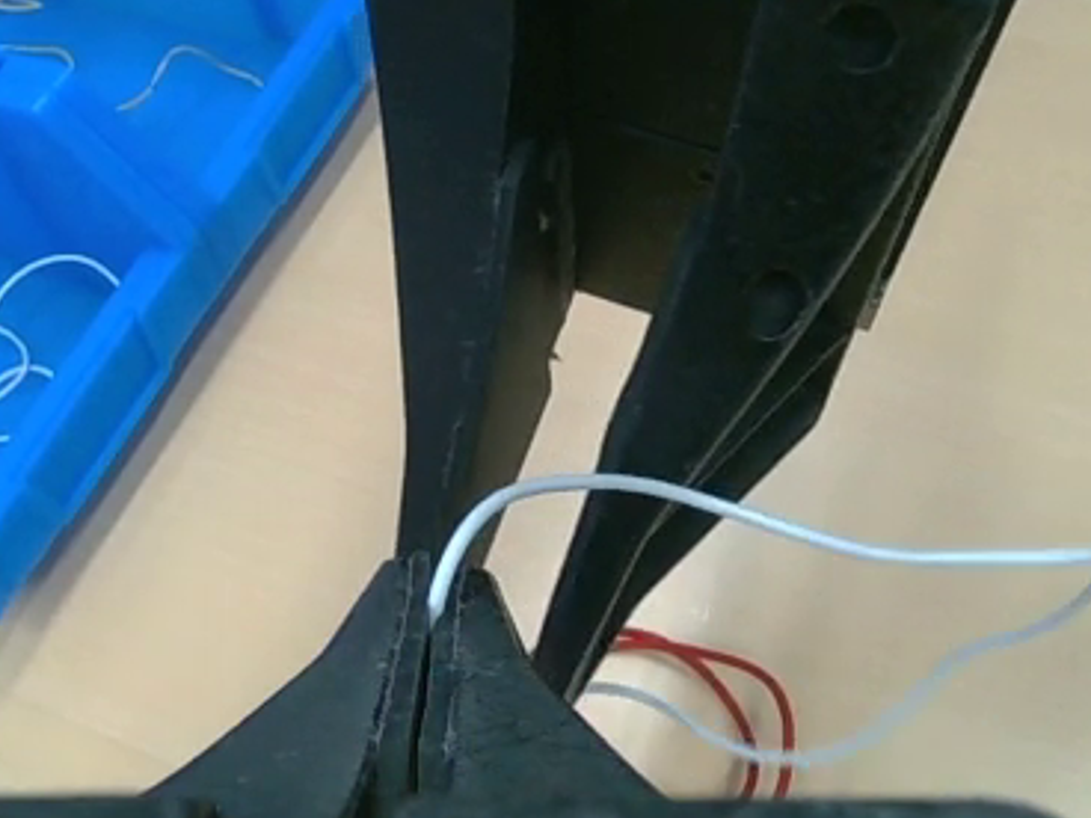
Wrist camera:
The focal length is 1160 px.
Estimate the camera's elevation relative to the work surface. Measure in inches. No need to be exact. 14 in.
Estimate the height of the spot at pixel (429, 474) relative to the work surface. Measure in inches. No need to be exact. 9 in.
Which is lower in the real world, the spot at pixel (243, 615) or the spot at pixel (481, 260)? The spot at pixel (243, 615).
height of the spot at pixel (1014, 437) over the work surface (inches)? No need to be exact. 0 in.
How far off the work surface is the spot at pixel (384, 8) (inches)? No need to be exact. 11 in.
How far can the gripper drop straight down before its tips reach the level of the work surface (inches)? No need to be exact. 9 in.
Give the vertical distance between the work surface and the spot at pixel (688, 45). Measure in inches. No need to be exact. 10 in.
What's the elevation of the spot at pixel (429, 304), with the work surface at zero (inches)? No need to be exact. 9 in.
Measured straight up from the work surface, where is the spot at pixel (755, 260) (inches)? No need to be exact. 10 in.
